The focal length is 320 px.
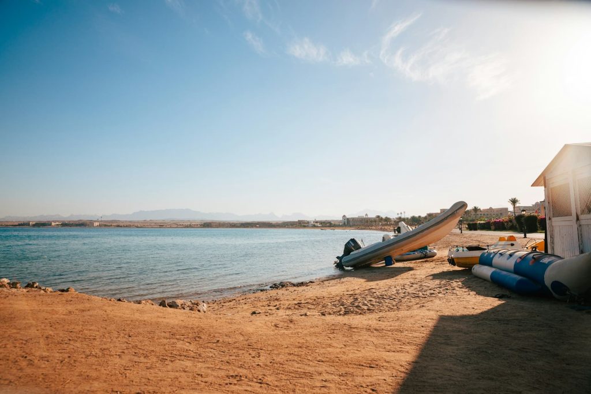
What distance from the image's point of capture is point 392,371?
386cm

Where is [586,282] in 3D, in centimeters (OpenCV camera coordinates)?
(571, 169, 631)

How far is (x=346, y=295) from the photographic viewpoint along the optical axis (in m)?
10.0

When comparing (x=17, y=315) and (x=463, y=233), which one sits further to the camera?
(x=463, y=233)

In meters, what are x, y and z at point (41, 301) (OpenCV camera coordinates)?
(-5.18, 2.13, 6.56)

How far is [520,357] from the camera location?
4199mm

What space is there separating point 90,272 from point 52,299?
1499 centimetres

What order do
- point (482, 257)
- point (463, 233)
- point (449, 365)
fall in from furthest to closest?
1. point (463, 233)
2. point (482, 257)
3. point (449, 365)

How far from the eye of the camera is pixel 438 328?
17.9ft

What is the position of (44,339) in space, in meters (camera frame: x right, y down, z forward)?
(-3.64, 2.07, 4.67)

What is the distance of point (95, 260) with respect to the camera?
26.5 meters

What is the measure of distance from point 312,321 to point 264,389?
3034 millimetres

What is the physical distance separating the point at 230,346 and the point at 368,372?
209 cm

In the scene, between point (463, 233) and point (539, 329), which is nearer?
point (539, 329)

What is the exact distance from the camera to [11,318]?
5.34 m

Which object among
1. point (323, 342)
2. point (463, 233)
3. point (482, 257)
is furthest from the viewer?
point (463, 233)

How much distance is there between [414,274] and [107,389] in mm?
11717

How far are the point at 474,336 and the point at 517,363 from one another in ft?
3.24

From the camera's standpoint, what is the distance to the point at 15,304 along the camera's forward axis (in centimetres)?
609

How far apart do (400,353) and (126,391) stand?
3381mm

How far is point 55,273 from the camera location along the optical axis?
19484mm

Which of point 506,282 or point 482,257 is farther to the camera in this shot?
point 482,257

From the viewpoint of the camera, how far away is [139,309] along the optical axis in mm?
6672
